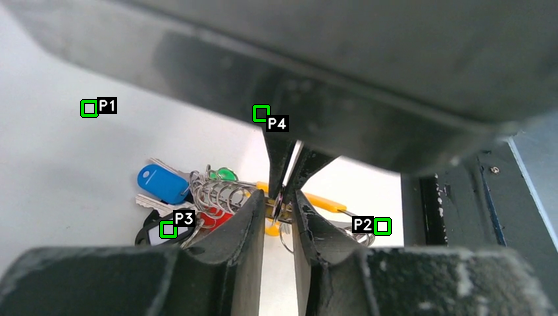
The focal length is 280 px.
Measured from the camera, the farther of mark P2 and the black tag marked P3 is mark P2.
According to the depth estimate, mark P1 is 0.27 meters from the camera.
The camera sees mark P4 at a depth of 0.05 meters.
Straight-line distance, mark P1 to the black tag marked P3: 0.16 meters.
